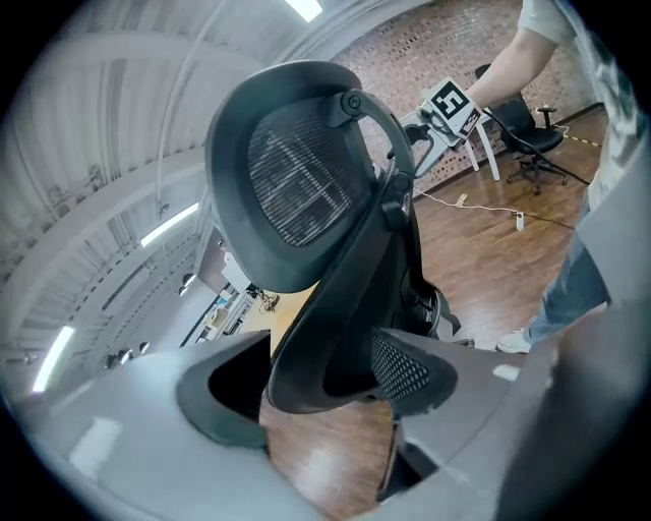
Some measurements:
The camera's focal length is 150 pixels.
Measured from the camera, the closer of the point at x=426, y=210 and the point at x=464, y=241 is the point at x=464, y=241.
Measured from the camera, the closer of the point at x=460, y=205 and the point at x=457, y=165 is the point at x=460, y=205.
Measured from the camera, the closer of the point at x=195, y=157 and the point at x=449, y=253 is the point at x=449, y=253.
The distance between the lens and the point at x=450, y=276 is 1.05 metres.
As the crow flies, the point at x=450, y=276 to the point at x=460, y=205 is 0.99 metres.
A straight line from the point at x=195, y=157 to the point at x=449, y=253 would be 3.58 metres long.
